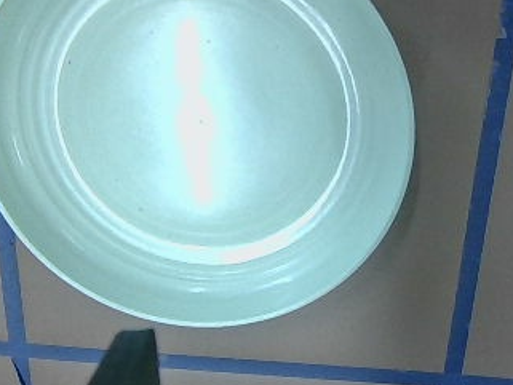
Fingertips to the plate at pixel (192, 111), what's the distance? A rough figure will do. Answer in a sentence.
The separation between the fingertips and the plate at pixel (192, 111) measures 21 cm.
